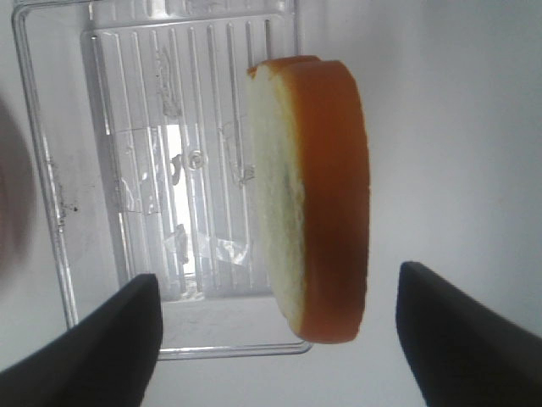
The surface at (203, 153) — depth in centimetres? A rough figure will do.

26 centimetres.

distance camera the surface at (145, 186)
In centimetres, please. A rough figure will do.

26 centimetres.

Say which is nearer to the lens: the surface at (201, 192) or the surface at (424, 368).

The surface at (424, 368).

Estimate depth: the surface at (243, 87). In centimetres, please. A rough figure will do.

25 centimetres.

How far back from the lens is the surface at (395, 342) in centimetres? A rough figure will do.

28 centimetres.

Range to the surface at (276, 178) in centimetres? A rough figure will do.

15 centimetres.

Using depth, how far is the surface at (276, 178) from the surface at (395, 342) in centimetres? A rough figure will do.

19 centimetres.

